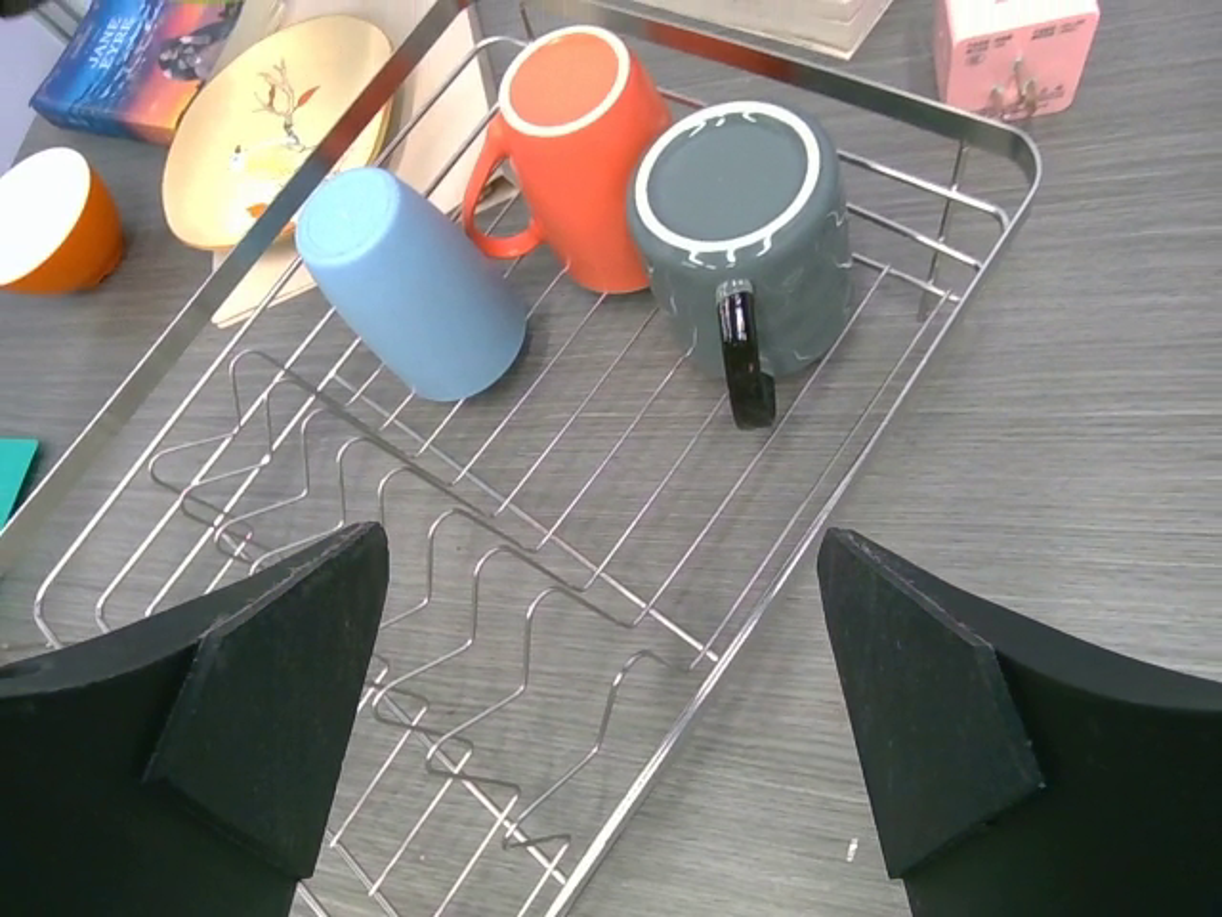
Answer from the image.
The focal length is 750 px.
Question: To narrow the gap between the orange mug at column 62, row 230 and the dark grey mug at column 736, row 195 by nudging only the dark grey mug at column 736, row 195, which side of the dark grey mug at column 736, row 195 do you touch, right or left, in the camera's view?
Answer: right

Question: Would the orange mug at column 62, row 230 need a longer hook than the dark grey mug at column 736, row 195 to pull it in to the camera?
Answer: yes

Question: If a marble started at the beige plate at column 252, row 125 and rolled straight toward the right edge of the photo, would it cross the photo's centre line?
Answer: yes

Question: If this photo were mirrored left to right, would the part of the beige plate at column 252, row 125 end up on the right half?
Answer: yes

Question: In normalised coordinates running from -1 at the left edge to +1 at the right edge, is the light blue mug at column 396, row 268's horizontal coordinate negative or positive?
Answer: negative

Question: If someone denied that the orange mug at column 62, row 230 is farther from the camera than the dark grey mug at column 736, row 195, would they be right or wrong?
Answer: wrong

